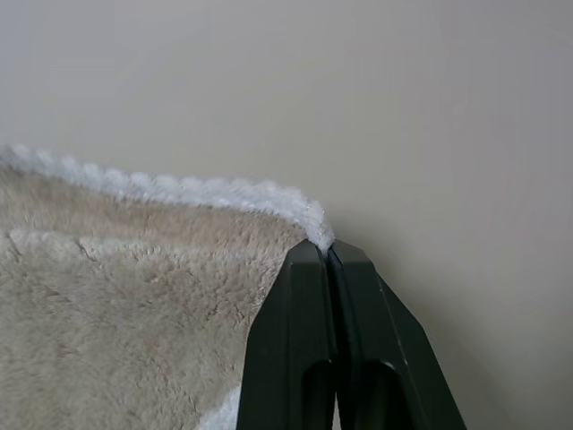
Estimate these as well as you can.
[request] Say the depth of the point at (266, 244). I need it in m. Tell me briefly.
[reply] The estimated depth of the point at (266, 244) from the camera is 0.096 metres.
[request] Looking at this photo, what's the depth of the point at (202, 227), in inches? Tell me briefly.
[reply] The distance between the lens and the point at (202, 227) is 4.0 inches.
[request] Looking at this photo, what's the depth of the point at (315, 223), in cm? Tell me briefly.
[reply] The range from the camera to the point at (315, 223) is 8.5 centimetres.
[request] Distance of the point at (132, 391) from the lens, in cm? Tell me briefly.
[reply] Looking through the camera, the point at (132, 391) is about 9.6 centimetres away.
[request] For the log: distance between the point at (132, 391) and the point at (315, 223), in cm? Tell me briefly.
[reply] The real-world distance between the point at (132, 391) and the point at (315, 223) is approximately 6.8 centimetres.
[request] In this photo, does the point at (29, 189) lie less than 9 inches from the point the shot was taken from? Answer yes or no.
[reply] Yes
